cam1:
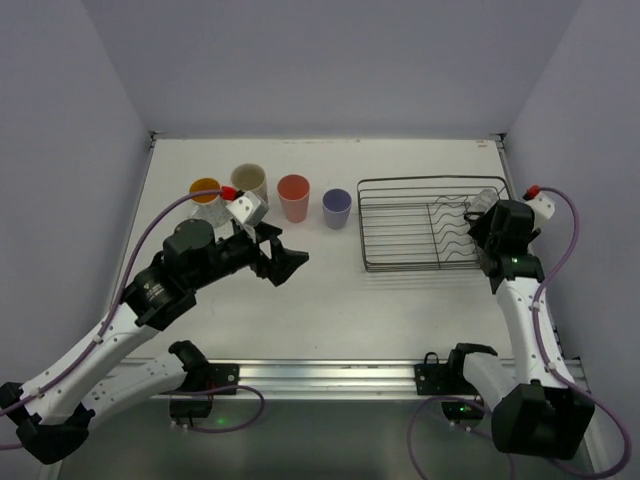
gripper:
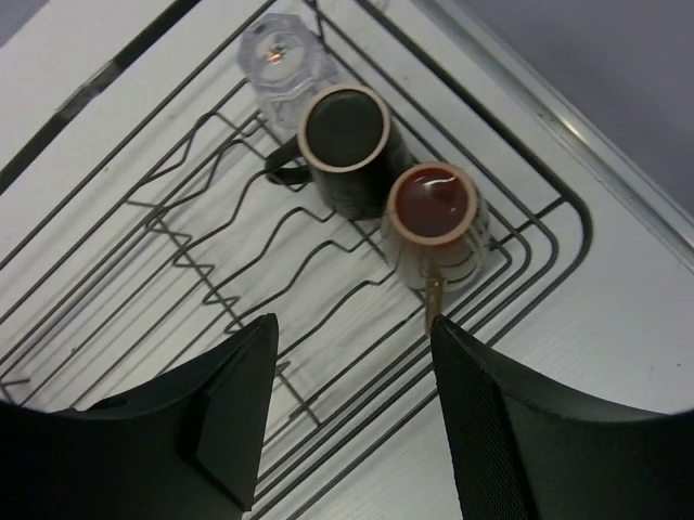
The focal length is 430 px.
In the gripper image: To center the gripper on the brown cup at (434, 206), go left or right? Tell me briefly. Right, judging by the image.
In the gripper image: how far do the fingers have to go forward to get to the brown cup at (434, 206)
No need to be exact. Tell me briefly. 69 millimetres forward.
